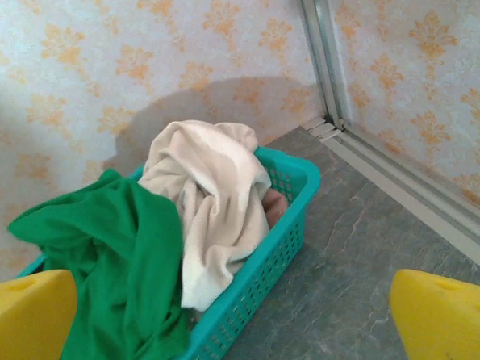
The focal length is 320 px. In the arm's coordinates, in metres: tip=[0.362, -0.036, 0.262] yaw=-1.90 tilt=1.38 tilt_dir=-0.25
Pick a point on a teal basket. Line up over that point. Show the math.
Teal basket: at (295, 176)
Spot straight below the gripper: below the picture
Gap right in the picture ≈ 0.012 m
Gap up in the picture ≈ 0.211 m
Picture right, in the arm's axes = (cos(yaw), sin(yaw)) = (cos(-1.90), sin(-1.90)) = (-0.323, -0.946)
Picture up, in the arm's axes = (-sin(yaw), cos(yaw)) = (0.946, -0.323)
Move = gap right × picture right + gap up × picture up = 0.012 × (-0.323, -0.946) + 0.211 × (0.946, -0.323) = (0.196, -0.080) m
Target = tip + move = (0.362, -0.036) + (0.196, -0.080) = (0.558, -0.116) m
Distance to move = √(0.196² + (-0.080)²) = 0.212 m
Already lined up (within 0.02 m)? 0.212 ≥ 0.02, so no
